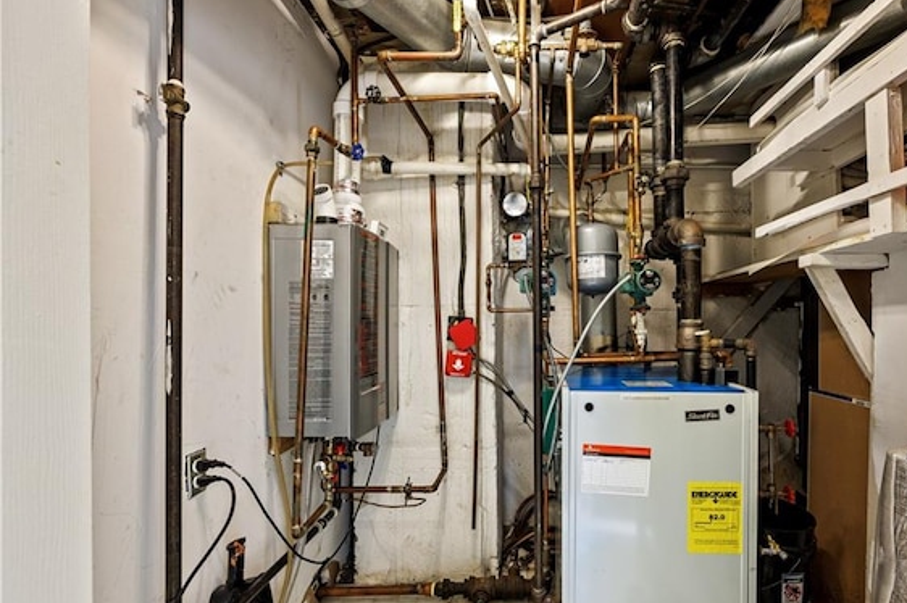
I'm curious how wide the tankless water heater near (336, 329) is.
Something like 1.1 ft.
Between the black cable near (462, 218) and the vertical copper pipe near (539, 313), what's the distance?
That's roughly 1.6 ft.
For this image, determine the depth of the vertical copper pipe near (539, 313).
5.0 ft or so.
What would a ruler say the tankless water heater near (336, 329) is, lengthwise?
My estimate is 1.9 ft.
